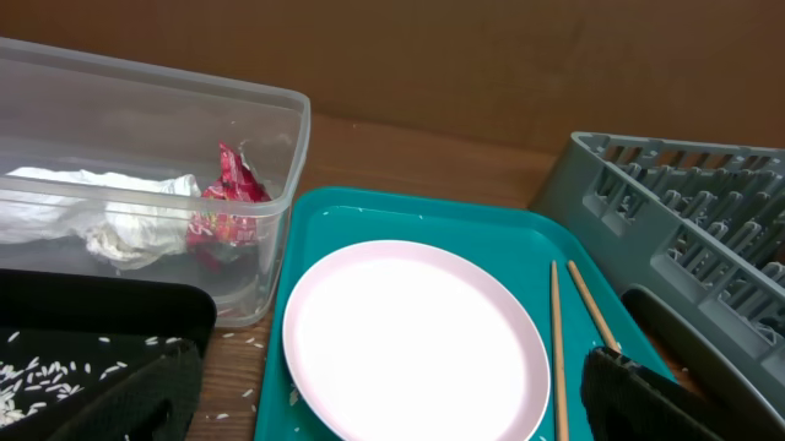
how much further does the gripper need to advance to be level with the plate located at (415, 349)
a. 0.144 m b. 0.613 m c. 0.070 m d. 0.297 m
a. 0.144 m
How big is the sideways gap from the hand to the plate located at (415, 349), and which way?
Right by 0.016 m
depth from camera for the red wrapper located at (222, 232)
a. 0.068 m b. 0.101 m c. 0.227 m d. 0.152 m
c. 0.227 m
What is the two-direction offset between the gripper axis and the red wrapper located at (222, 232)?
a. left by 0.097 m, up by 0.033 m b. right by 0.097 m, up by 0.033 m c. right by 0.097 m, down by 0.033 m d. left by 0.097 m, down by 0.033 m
d. left by 0.097 m, down by 0.033 m
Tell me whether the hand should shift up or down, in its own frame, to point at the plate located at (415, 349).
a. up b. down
b. down
